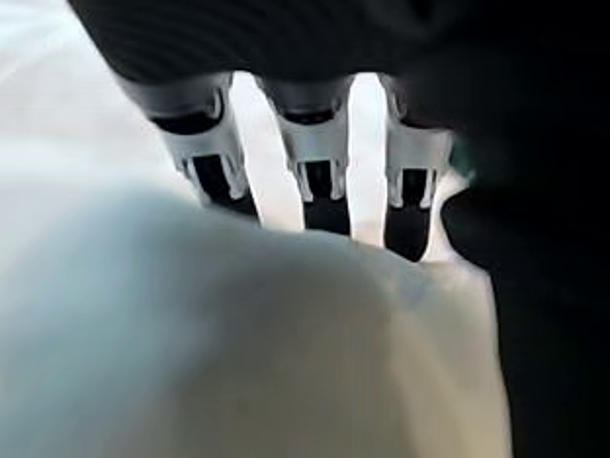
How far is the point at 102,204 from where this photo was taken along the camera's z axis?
0.167 metres

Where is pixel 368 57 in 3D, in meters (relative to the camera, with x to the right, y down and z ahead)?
(0.009, -0.024, 0.089)

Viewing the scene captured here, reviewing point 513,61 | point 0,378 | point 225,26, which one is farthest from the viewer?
point 0,378

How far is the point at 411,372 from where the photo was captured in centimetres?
12.4

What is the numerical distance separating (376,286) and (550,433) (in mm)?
82

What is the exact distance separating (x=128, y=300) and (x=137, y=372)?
0.072ft

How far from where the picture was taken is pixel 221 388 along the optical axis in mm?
120

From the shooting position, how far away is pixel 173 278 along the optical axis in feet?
0.469

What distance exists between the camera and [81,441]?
0.354 ft

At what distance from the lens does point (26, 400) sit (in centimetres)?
11.9

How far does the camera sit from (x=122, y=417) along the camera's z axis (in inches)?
4.47

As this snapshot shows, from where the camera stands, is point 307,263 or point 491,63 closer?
point 491,63

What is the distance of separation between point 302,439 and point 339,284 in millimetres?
42

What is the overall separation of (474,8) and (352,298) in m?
0.091

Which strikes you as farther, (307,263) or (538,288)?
(307,263)

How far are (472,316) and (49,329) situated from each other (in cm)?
9.7

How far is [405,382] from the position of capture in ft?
0.402

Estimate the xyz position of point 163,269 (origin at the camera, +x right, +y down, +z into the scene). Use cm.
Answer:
(-3.4, 1.0, 14.6)

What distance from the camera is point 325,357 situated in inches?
4.99

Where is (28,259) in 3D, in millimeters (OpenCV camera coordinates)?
(-68, 8, 152)

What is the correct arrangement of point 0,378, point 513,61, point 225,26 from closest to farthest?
point 513,61
point 225,26
point 0,378

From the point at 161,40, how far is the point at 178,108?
0.039m
